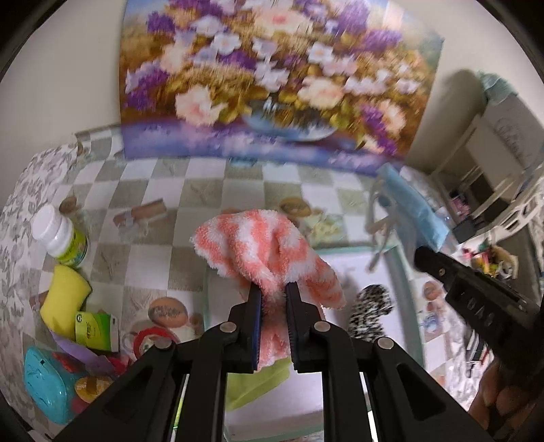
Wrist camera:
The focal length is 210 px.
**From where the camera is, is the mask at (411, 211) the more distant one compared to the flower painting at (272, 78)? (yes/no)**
No.

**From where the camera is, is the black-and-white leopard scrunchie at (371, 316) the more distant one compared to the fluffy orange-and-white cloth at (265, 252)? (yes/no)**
Yes.

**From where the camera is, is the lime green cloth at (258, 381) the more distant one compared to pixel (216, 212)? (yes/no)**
No.

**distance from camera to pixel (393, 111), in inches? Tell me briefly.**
From the lens, pixel (393, 111) is about 12.0in away.

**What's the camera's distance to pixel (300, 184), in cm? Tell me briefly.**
Pixel (300, 184) is at a depth of 35.7cm.

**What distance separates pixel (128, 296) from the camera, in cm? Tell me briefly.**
Relative to the camera, pixel (128, 296) sits at a depth of 21.8cm.

